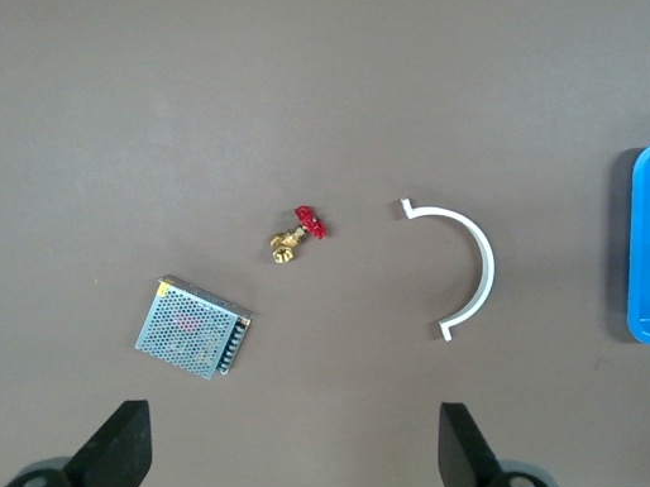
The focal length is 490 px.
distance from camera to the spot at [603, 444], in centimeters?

69.5

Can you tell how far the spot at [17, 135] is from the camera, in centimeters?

65.0

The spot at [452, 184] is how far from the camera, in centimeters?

65.1

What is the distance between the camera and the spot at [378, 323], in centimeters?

67.6

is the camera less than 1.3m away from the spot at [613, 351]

Yes

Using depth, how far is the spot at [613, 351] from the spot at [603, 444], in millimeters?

139

